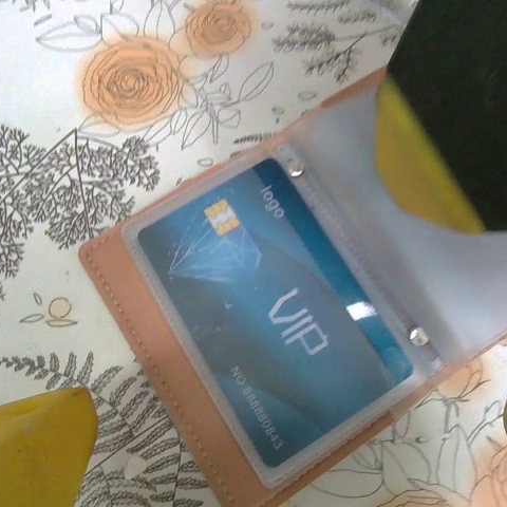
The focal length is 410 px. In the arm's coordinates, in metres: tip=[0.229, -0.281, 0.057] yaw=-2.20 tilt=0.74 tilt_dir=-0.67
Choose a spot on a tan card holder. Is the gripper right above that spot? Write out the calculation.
Tan card holder: at (141, 318)
Spot straight below the gripper: (295, 397)
Offset right in the picture ≈ -0.050 m
Offset up in the picture ≈ 0.024 m
Picture right, in the arm's axes = (cos(yaw), sin(yaw)) = (cos(-2.20), sin(-2.20)) = (-0.589, -0.808)
Picture up, in the arm's axes = (-sin(yaw), cos(yaw)) = (0.808, -0.589)
Move = offset right * picture right + offset up * picture up = -0.050 * (-0.589, -0.808) + 0.024 * (0.808, -0.589) = (0.049, 0.026) m
Goal = tip + move = (0.229, -0.281) + (0.049, 0.026) = (0.278, -0.255) m
Length of the move = sqrt(0.049^2 + 0.026^2) = 0.055 m
Lined up (within 0.02 m)? 0.055 >= 0.02, so no
